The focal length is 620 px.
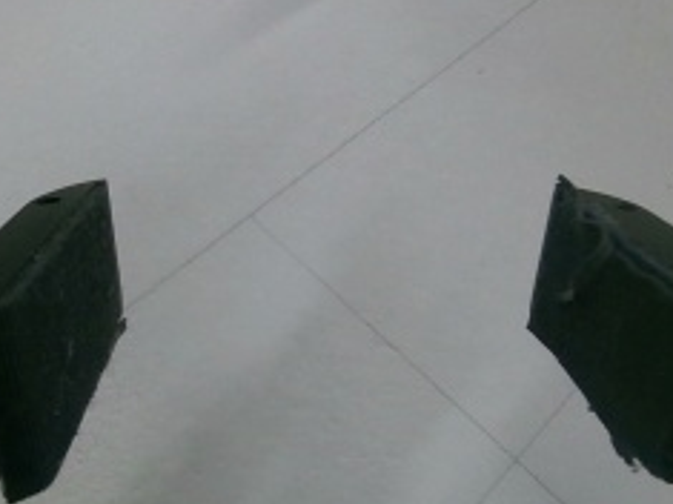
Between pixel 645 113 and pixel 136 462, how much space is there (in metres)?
0.184

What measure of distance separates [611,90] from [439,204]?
3.02 inches

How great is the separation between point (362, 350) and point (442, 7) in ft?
0.437

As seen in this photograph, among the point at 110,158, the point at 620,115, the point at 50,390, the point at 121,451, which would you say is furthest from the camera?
the point at 620,115

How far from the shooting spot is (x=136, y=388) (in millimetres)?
144

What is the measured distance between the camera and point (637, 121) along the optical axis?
0.204m

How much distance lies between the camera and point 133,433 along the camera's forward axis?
0.138m

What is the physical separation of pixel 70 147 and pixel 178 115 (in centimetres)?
3.4

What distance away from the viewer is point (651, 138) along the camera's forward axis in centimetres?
20.1

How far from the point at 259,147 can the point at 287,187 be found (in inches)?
0.66

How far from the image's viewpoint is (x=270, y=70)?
7.94 inches

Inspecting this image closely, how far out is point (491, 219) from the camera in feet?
0.590

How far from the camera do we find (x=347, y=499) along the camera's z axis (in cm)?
13.7

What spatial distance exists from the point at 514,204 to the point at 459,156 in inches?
0.86

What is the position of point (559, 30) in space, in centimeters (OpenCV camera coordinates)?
(7.6, -7.6, 22.3)

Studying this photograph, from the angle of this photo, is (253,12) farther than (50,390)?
Yes

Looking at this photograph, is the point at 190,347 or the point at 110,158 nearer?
the point at 190,347

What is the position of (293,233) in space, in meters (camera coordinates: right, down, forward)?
(-0.012, -0.005, 0.171)

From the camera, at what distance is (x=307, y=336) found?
156 mm

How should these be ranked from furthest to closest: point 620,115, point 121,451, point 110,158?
point 620,115 → point 110,158 → point 121,451

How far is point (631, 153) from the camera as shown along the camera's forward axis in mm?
197

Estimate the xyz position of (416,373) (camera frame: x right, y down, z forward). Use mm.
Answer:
(19, 30, 154)

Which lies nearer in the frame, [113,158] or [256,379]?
[256,379]
